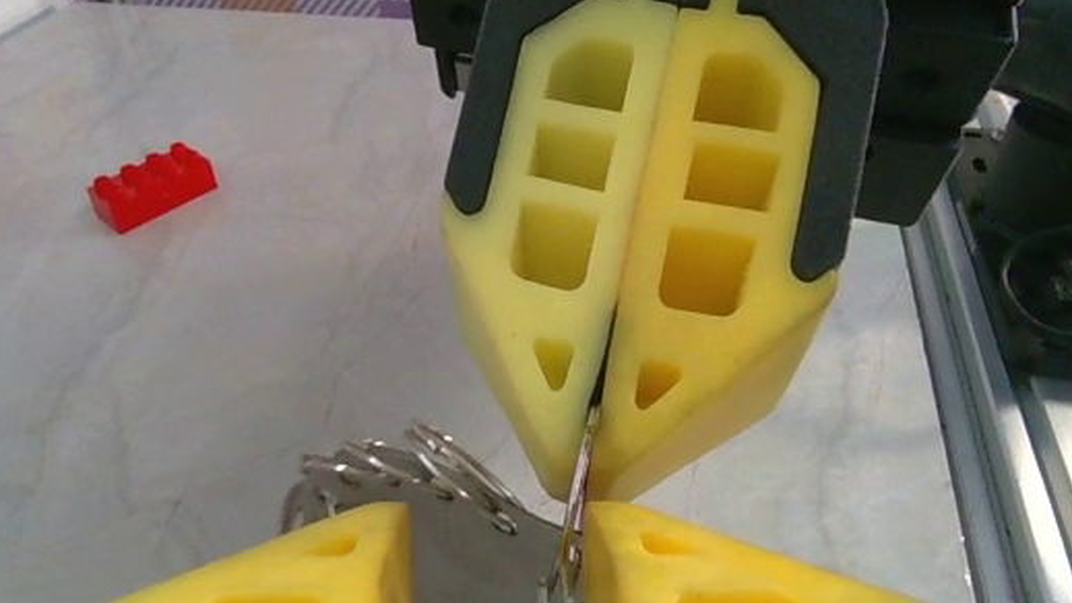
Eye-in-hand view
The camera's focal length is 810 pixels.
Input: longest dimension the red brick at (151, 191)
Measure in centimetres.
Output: Best guess, 6.7 cm.
